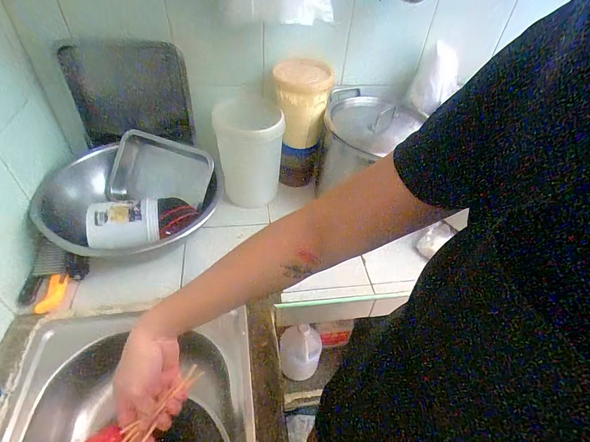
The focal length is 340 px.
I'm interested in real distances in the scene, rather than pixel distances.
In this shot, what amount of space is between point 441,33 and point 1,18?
3.096ft

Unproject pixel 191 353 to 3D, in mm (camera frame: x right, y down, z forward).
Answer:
(-190, 242, 619)

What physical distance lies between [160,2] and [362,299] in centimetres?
74.7

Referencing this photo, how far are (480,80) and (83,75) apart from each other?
2.816ft

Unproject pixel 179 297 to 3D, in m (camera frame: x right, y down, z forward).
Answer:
(-0.138, 0.092, 0.405)

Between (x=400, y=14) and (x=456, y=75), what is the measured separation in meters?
0.23

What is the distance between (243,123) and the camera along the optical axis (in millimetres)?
969

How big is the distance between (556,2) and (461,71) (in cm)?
25.5

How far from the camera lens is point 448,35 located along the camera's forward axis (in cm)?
82.6

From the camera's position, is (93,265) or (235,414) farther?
(93,265)

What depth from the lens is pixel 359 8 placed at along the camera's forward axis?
0.74 m

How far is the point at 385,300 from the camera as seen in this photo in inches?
28.15

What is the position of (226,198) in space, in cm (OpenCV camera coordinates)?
(-17.5, -5.8, 86.1)

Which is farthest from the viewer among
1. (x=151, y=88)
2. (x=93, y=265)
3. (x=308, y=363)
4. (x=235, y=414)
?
(x=308, y=363)

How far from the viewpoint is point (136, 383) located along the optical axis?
39.6 cm

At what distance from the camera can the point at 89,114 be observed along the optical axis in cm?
87.5

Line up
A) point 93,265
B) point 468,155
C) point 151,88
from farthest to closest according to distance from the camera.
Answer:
1. point 151,88
2. point 93,265
3. point 468,155

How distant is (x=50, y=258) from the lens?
67.9 centimetres

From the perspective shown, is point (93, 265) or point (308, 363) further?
point (308, 363)

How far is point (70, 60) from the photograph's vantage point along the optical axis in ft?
2.47

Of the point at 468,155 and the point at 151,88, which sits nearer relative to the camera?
the point at 468,155

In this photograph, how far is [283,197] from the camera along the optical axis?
990 mm

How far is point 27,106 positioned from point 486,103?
2.986 ft
